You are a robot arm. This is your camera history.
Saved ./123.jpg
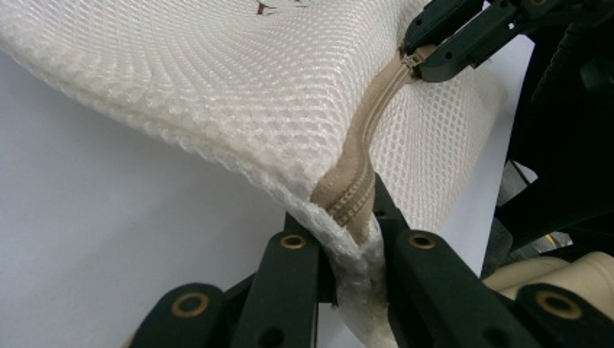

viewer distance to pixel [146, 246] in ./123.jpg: 9.7 centimeters.
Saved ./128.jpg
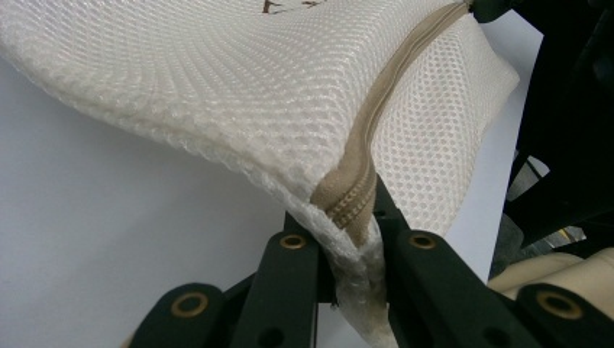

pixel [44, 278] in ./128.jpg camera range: 8.7 centimeters.
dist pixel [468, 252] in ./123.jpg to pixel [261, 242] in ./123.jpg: 11.5 centimeters.
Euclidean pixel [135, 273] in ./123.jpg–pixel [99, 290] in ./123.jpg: 1.0 centimeters.
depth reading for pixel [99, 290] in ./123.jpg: 8.6 centimeters.
